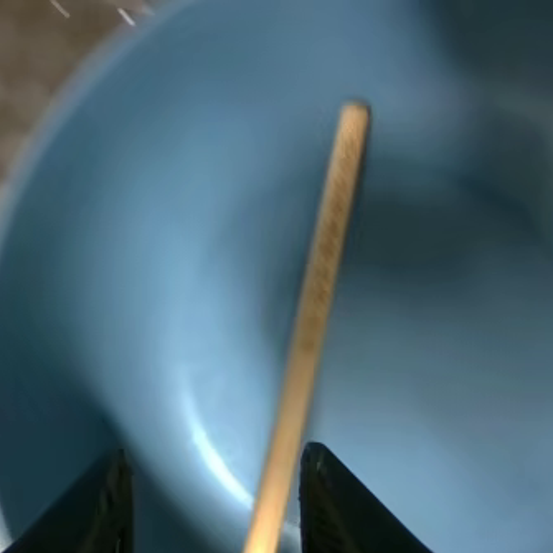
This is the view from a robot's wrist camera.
The arm's lateral step to align the jaws with the slim wooden chopstick is four centimetres right.
Counting only the direction the gripper points, the slim wooden chopstick is ahead of the jaw tips by nine centimetres.
